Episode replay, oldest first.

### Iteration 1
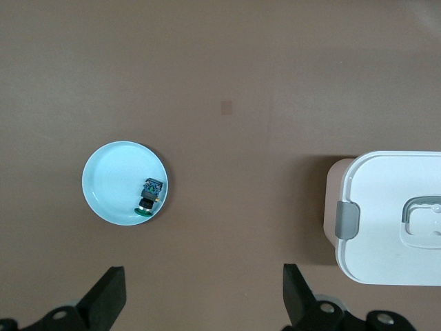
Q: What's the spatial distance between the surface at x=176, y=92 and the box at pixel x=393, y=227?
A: About 48.8cm
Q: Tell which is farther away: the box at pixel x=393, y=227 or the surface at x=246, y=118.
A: The surface at x=246, y=118

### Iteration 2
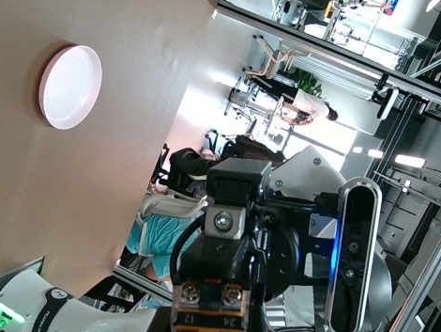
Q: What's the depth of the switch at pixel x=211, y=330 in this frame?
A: About 13.7cm
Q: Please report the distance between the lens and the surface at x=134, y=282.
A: About 155.9cm
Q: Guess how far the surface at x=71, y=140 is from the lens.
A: About 89.1cm
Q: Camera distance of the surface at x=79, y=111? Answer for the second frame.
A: About 86.1cm
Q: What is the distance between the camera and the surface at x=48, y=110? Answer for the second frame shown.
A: About 75.6cm

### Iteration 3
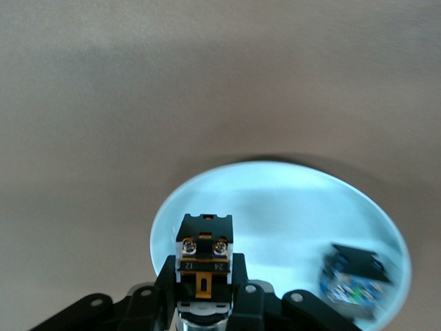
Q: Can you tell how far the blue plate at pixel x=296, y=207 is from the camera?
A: About 18.1cm
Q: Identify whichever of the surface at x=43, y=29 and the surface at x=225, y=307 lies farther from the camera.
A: The surface at x=43, y=29
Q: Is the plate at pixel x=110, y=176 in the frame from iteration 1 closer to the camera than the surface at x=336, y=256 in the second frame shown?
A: No
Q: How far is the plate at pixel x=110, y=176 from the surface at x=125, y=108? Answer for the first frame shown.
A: About 15.1cm

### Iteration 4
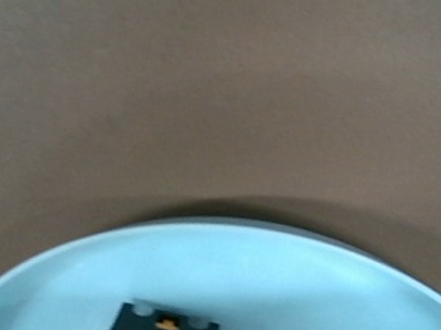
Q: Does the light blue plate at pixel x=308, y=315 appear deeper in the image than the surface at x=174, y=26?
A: Yes
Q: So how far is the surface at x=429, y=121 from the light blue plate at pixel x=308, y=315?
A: About 5.8cm
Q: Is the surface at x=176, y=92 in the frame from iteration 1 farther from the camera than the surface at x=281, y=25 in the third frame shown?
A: Yes

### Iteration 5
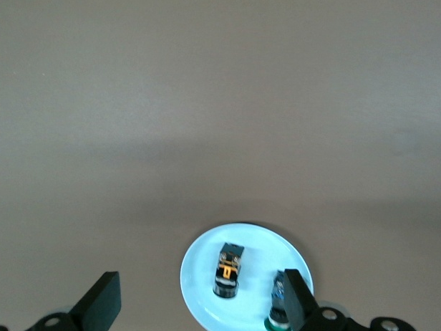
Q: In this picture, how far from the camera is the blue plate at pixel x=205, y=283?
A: About 40.2cm
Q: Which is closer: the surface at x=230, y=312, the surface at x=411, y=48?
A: The surface at x=411, y=48
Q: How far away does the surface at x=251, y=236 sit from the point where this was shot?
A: About 37.8cm
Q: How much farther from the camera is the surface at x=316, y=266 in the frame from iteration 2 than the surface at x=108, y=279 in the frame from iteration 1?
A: 16.0cm
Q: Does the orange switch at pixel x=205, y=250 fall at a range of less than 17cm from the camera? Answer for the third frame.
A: Yes
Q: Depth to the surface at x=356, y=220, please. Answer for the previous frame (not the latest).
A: About 14.7cm
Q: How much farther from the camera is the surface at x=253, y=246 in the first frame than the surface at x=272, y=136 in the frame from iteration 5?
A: 25.4cm
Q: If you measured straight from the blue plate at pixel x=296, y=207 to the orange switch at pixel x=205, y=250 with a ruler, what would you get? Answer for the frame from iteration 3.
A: About 8.0cm
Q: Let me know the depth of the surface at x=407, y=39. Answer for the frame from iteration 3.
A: About 13.2cm
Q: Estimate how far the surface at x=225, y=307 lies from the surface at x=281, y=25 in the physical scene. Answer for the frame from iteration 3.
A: About 14.6cm
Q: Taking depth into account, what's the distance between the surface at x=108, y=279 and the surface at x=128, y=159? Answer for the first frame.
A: About 48.0cm
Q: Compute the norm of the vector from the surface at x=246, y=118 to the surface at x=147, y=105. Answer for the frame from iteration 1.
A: About 21.6cm
